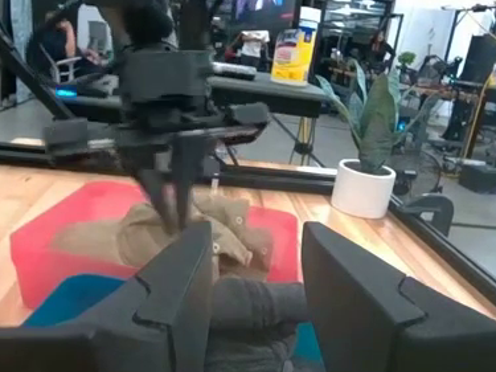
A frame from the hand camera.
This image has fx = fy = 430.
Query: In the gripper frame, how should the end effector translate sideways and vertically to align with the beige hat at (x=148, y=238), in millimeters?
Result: In the gripper's frame, pointing the fingers straight at the beige hat at (x=148, y=238) calls for a shift of 71 mm to the left and 125 mm down.
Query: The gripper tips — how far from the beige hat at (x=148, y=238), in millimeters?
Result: The fingertips are 260 mm from the beige hat at (x=148, y=238).
